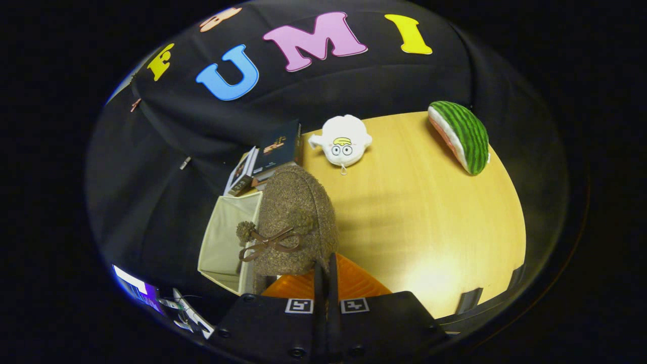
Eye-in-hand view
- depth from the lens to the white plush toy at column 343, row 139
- 473 mm
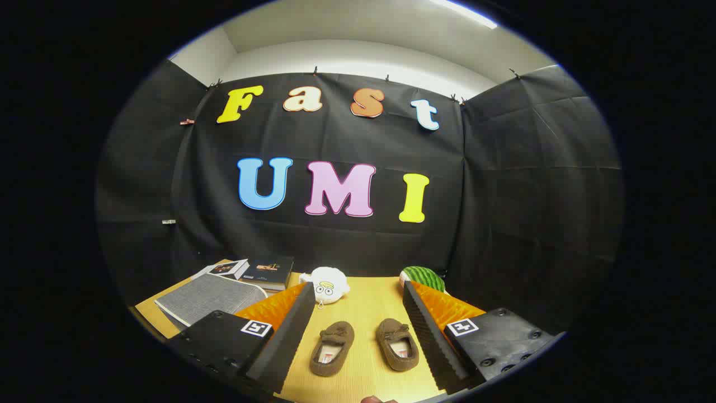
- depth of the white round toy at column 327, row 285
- 602 mm
